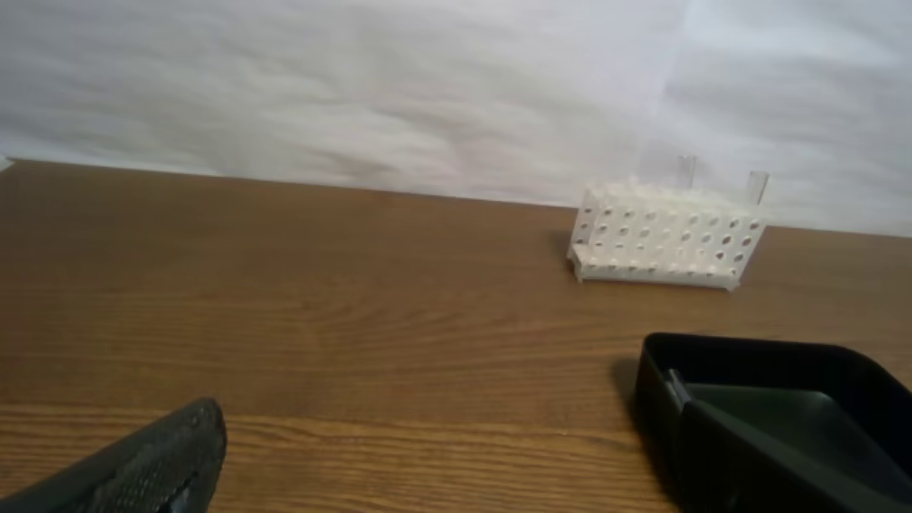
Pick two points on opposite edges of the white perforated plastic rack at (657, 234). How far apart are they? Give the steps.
Actual size ≈ 18.7 cm
Opposite edges: (573, 232), (763, 232)
Size in pixels = 763 − 573 = 190 px
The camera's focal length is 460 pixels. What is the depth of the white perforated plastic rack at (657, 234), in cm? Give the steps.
Depth = focal length × actual size / size in pixels = 460 × 18.7 / 190 = 45.3 cm
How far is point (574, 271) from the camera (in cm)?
49.3
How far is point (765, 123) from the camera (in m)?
0.595
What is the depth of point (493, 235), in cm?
55.2
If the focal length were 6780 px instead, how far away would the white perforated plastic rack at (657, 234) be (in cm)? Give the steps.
Depth = focal length × actual size / size in pixels = 6780 × 18.7 / 190 = 667.3 cm
